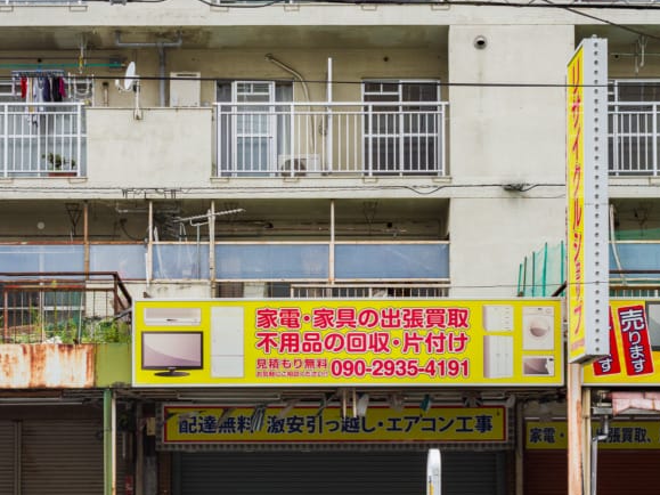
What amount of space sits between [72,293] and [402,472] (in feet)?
18.9

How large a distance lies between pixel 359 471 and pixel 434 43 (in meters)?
7.38

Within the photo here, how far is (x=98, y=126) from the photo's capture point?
71.7ft

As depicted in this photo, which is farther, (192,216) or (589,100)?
(192,216)

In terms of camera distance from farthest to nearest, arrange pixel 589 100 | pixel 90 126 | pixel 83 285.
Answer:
1. pixel 90 126
2. pixel 83 285
3. pixel 589 100

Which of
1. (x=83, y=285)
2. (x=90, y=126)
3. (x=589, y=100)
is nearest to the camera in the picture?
(x=589, y=100)

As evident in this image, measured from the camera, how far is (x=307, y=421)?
20051 millimetres

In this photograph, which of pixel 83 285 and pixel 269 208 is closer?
pixel 83 285

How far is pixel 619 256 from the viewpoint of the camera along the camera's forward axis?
2188 cm

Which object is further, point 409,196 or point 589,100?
point 409,196

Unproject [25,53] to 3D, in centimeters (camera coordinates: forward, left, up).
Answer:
(2328, 509, 325)

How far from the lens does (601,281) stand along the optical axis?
50.2 ft

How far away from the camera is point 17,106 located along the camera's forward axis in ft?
72.8

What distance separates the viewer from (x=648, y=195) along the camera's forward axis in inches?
866

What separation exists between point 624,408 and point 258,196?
7738mm

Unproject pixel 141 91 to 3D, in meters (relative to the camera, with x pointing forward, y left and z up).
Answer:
(23.29, 3.14, 2.59)

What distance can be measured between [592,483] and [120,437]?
7371 millimetres

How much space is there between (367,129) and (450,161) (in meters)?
1.55

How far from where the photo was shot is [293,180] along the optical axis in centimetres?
2204

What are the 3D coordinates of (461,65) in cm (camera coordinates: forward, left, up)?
(2241, -208, 289)

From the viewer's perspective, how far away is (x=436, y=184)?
2224 cm

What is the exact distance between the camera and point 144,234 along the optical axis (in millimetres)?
22634

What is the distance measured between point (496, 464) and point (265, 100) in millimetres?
7321
